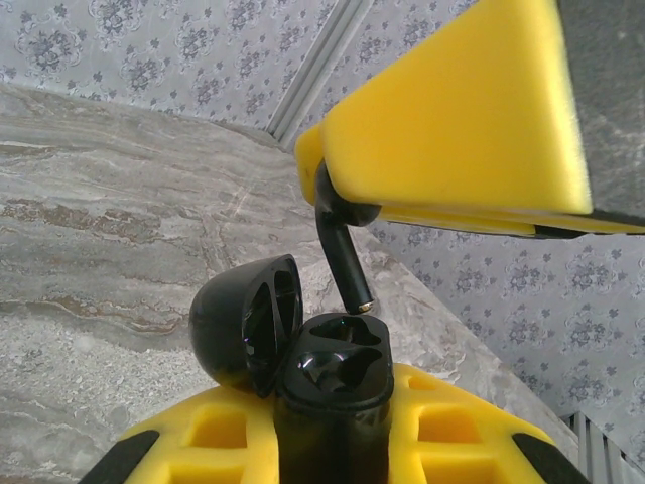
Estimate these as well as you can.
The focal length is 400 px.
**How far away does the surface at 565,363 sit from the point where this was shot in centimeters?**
60.7

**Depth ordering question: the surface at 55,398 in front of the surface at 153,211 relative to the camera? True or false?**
true

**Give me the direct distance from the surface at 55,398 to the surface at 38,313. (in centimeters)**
6.2

